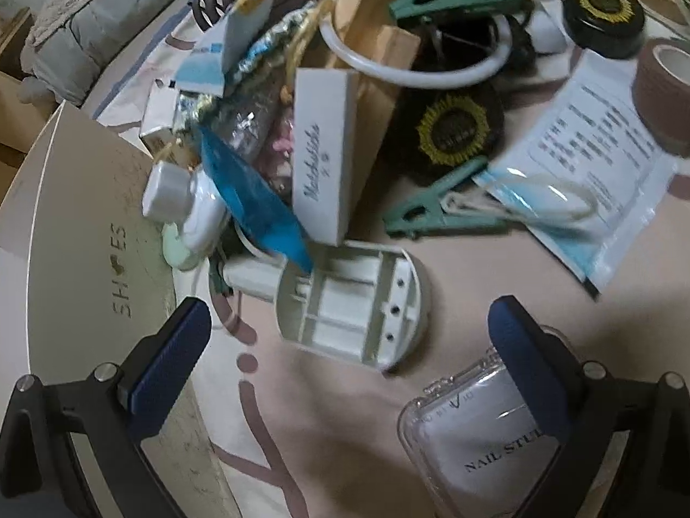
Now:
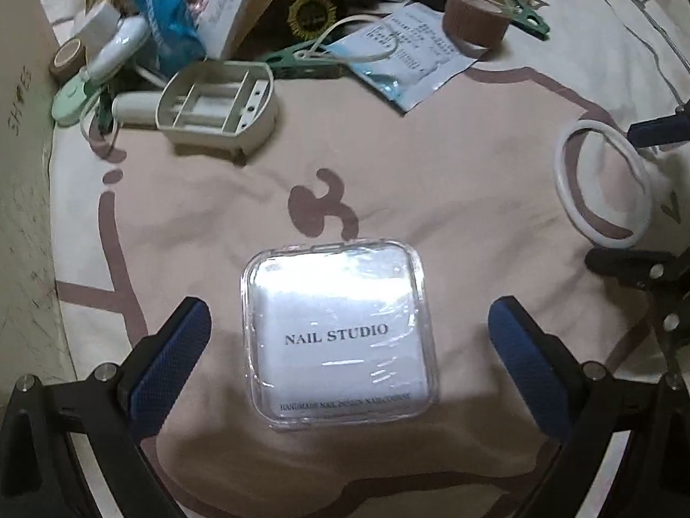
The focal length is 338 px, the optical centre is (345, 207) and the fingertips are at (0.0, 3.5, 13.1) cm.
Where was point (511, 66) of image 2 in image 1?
out of view
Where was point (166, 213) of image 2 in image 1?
[314, 421]
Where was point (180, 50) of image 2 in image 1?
[276, 244]
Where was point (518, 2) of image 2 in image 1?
out of view
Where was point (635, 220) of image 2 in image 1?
out of view
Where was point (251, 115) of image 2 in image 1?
[397, 320]
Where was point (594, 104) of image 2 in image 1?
out of view
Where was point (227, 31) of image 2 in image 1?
[335, 207]
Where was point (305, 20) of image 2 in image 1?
[444, 141]
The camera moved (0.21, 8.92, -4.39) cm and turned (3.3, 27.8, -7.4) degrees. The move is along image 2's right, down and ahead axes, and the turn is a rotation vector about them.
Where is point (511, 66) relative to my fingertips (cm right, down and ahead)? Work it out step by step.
Same point in image 1: out of view, so can't triangulate
Depth ≈ 17.6 cm
Right of the camera ≈ 10.2 cm
Down from the camera ≈ -8.7 cm
From the fingertips = (right, down, depth) − fingertips = (10.2, -8.7, 17.6) − (0.0, 3.5, 13.1) = (10.2, -12.2, 4.5) cm
Between the fingers? no
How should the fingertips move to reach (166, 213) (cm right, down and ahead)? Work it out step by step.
Same point in image 1: (314, 421)
Lens distortion: too large to triangulate
Depth ≈ 14.1 cm
Right of the camera ≈ -8.3 cm
Down from the camera ≈ 0.3 cm
From the fingertips = (right, down, depth) − fingertips = (-8.3, 0.3, 14.1) − (0.0, 3.5, 13.1) = (-8.3, -3.2, 1.0) cm
Between the fingers? no
